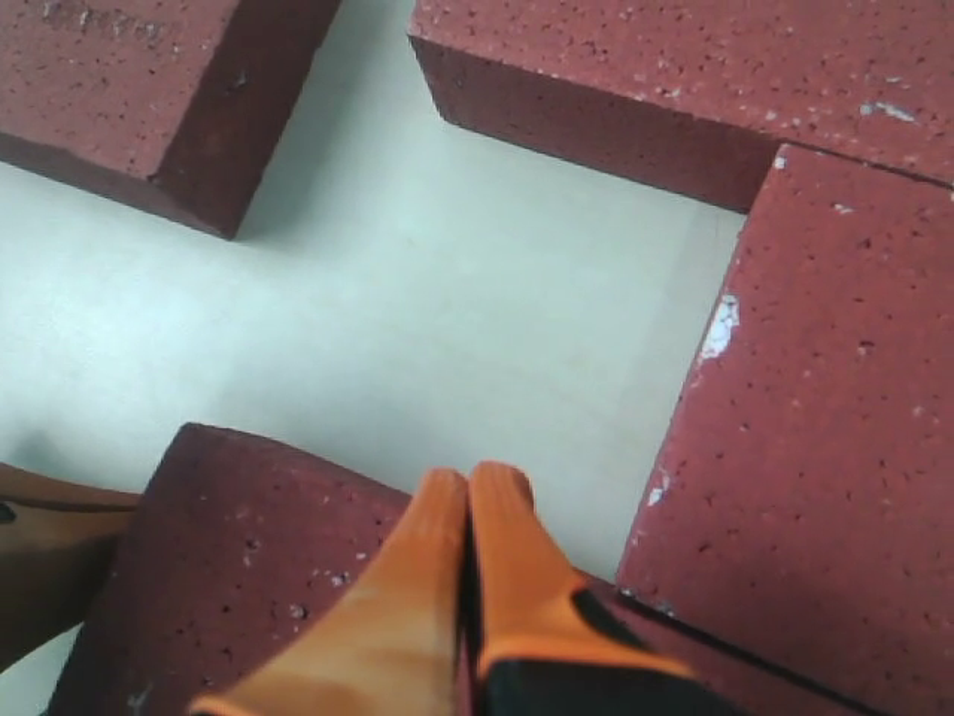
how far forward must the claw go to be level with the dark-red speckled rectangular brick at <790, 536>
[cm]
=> ~3.6 cm
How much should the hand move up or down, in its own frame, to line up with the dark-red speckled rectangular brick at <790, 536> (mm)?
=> 30 mm down
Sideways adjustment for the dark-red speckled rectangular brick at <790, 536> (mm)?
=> 72 mm right
